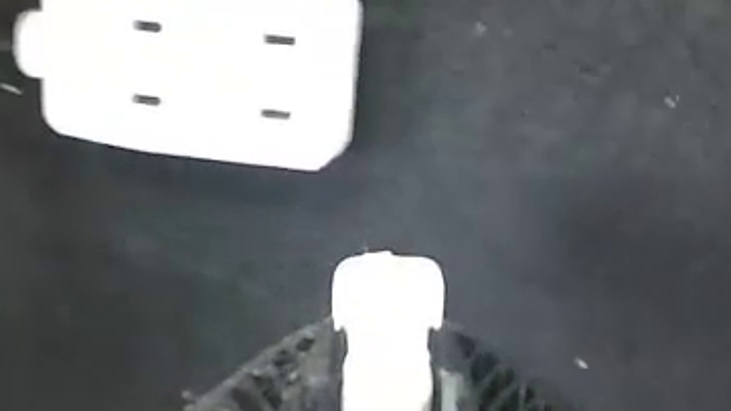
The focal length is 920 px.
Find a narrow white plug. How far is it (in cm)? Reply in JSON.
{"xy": [397, 389], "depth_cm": 12.2}
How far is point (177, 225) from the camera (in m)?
0.17
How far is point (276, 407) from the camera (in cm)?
11.1
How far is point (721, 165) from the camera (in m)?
0.16
